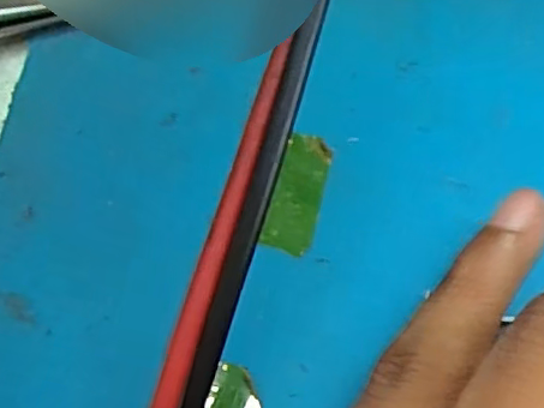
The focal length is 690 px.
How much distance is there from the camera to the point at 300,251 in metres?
0.125

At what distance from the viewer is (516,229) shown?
0.110 m

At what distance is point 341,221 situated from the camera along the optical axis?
0.423 ft

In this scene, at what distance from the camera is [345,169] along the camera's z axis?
0.133 m

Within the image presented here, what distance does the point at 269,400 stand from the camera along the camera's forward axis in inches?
4.46

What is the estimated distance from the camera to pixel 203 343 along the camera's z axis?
0.091m

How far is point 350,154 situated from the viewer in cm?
13.4

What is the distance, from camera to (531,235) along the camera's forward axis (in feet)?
0.361
